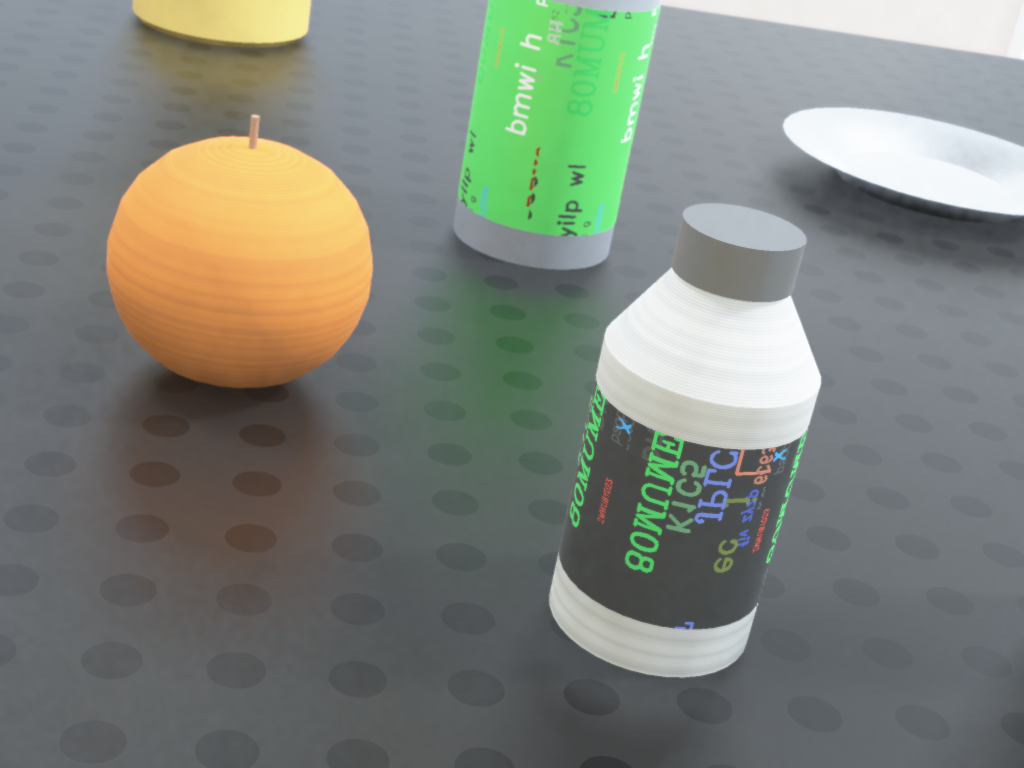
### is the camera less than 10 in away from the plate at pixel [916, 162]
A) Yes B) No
B

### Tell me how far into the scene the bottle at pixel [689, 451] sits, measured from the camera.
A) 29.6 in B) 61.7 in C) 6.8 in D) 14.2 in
D

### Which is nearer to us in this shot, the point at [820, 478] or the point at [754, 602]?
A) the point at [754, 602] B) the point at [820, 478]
A

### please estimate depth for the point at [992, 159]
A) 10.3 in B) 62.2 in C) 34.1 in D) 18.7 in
C

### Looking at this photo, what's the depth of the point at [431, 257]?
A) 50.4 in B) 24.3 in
B

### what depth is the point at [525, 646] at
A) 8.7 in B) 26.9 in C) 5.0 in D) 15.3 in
D

